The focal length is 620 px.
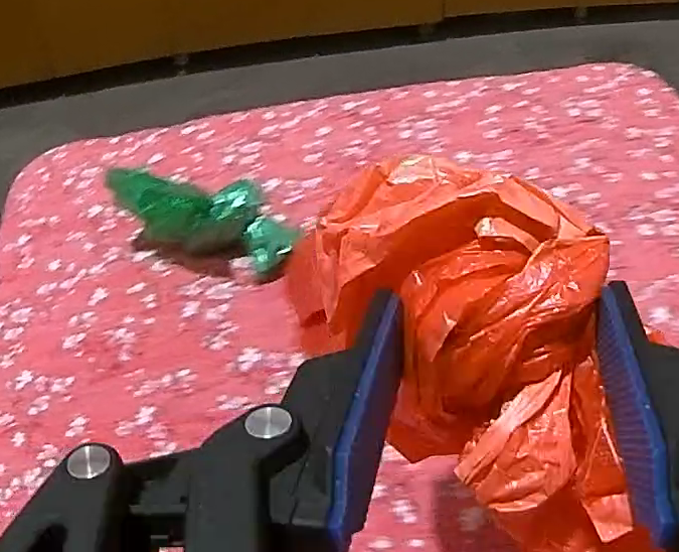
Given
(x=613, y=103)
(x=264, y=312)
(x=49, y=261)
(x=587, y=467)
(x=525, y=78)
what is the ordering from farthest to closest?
1. (x=525, y=78)
2. (x=613, y=103)
3. (x=49, y=261)
4. (x=264, y=312)
5. (x=587, y=467)

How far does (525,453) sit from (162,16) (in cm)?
165.0

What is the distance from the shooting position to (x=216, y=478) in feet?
0.244

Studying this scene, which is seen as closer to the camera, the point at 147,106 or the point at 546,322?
the point at 546,322

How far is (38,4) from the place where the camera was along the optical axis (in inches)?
56.44

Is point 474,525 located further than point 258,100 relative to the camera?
No

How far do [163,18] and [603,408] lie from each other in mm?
1654

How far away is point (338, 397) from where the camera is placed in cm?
9.0

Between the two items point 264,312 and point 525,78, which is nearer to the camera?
point 264,312

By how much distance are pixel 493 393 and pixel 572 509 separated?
2.7 centimetres

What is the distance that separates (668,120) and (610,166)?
0.084 metres

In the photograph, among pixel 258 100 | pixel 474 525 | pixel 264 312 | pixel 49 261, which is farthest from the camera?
pixel 258 100

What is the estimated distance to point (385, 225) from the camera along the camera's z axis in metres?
0.122

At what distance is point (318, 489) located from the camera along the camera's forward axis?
7.5 centimetres

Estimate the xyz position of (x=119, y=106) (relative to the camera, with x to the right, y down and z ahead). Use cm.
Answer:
(-61.2, -41.6, 156.2)

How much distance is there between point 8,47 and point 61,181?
1.401m

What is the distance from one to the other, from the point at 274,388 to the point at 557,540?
0.199 meters

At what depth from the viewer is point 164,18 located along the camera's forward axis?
1515 millimetres

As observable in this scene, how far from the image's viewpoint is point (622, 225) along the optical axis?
0.342 m

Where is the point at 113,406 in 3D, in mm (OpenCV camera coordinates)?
(-116, 68, 295)

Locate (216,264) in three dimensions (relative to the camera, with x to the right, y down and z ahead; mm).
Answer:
(-72, -5, 358)

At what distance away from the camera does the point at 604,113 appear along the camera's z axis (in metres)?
0.429

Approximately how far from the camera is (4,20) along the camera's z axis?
4.742 feet
